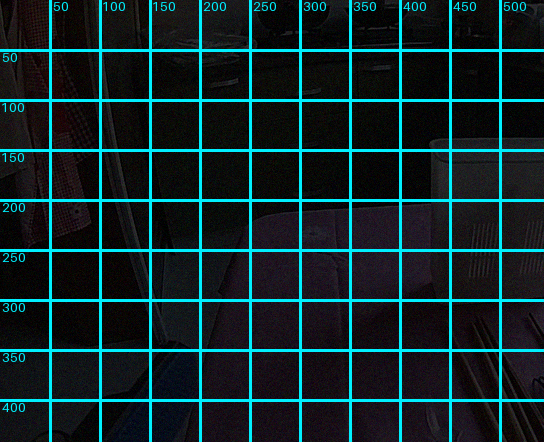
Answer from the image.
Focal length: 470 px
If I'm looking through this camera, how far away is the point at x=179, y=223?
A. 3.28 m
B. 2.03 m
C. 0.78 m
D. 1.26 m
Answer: B. 2.03 m
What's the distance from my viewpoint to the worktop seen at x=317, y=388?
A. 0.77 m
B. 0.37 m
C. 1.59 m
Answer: B. 0.37 m
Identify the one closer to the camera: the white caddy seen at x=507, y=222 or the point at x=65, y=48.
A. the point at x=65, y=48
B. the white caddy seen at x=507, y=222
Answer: B. the white caddy seen at x=507, y=222
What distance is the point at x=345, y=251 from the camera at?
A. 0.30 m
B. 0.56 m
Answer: B. 0.56 m
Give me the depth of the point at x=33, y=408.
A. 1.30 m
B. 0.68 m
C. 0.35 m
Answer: A. 1.30 m
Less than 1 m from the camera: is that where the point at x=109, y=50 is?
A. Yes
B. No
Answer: B. No
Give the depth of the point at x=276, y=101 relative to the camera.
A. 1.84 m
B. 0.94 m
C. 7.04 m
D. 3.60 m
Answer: A. 1.84 m
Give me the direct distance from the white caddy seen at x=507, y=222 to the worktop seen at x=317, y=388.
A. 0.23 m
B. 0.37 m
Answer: A. 0.23 m
